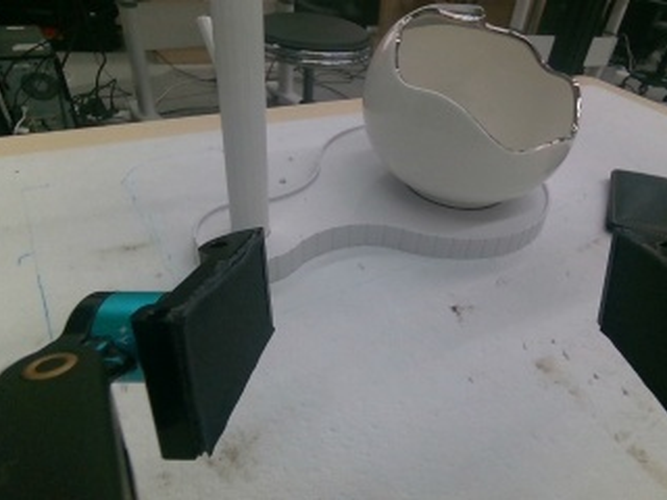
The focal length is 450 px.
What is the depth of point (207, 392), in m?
0.074
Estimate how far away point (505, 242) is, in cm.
28.1
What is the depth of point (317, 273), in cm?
24.6
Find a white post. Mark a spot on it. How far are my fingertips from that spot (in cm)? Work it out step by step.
Where the fingertips would meet: at (434, 279), depth: about 11.4 cm
White post: at (251, 140), depth: about 20.8 cm
Forward = object depth - fingertip depth = 20.8 - 11.4 = 9.4 cm
Right of the fingertips: about -7.6 cm
Down from the fingertips: about -5.8 cm
Straight-line distance = sqrt(forward^2 + right^2 + down^2) = sqrt(9.4^2 + (-7.6)^2 + (-5.8)^2) = 13.4 cm
